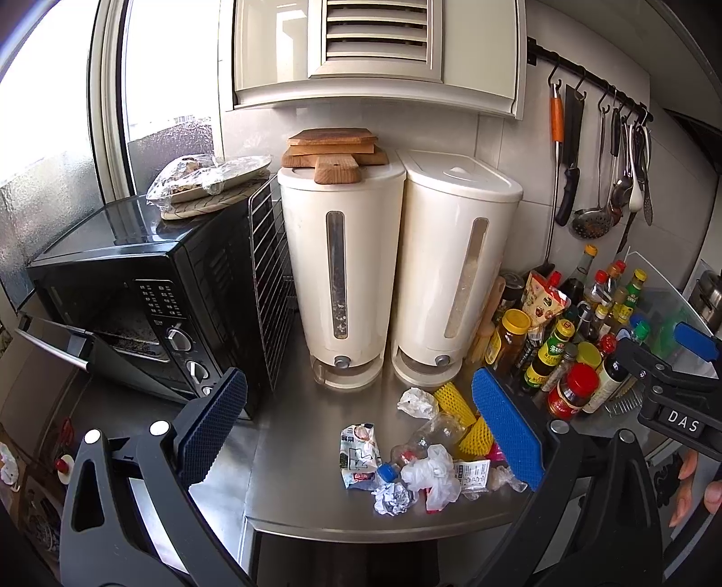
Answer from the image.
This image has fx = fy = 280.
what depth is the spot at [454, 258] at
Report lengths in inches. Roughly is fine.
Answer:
Approx. 14in
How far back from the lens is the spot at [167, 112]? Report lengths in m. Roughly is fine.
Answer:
Approx. 0.48m
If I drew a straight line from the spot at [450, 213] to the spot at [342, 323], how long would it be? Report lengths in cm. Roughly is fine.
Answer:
Approx. 22cm
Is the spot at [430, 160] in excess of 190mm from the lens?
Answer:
Yes
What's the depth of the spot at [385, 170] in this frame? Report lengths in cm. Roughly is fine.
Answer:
Approx. 32cm
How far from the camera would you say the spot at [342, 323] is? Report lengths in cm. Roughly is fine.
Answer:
Approx. 41cm
